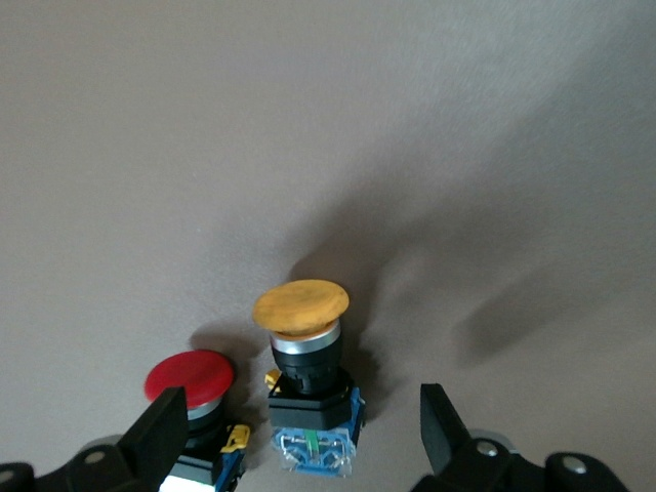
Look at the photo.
Along the approach direction, how far is the red-capped button past the fingertips, in cm? Format: JSON
Answer: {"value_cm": 2.5}
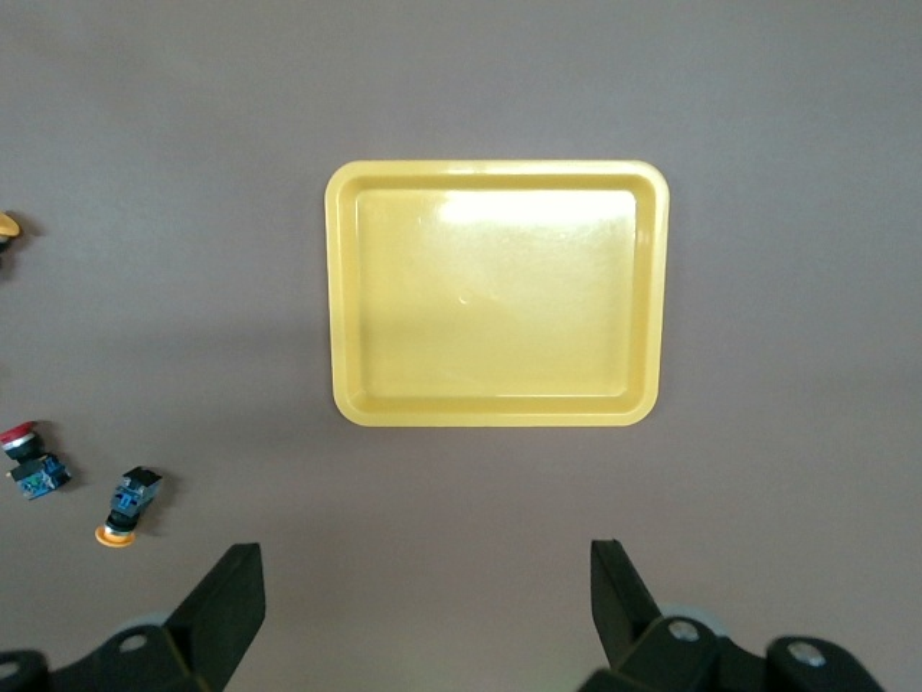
Along the approach direction, how far is the yellow tray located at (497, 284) past the fingertips, in cm? Format: JSON
Answer: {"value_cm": 42.5}
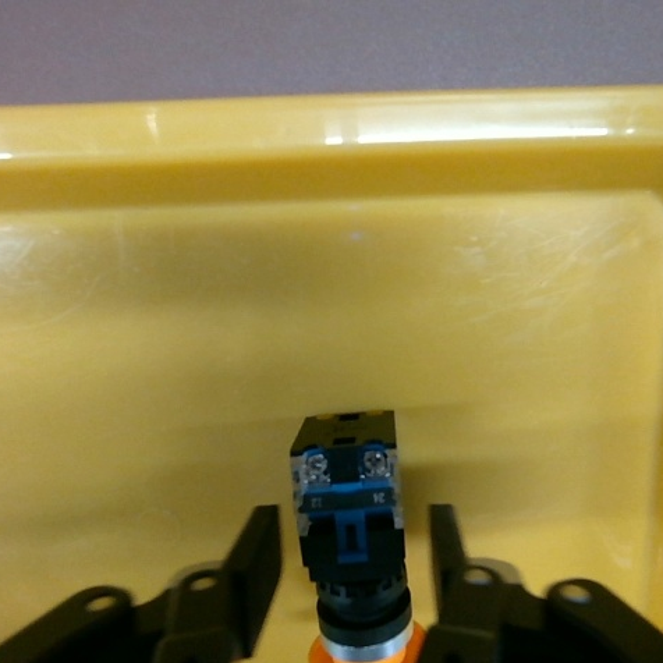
Along the approach direction, how far is the yellow tray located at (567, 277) past the fingertips, in cm? Format: JSON
Answer: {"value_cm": 1.2}
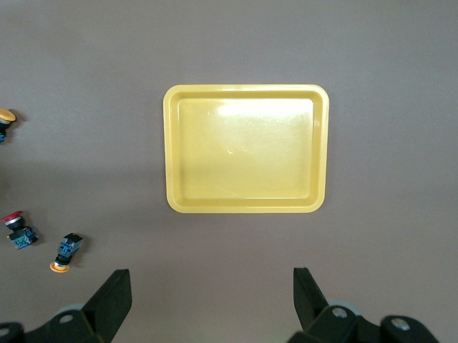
Along the approach direction, how far is the yellow tray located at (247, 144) past the fingertips, in cm? Format: JSON
Answer: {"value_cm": 43.9}
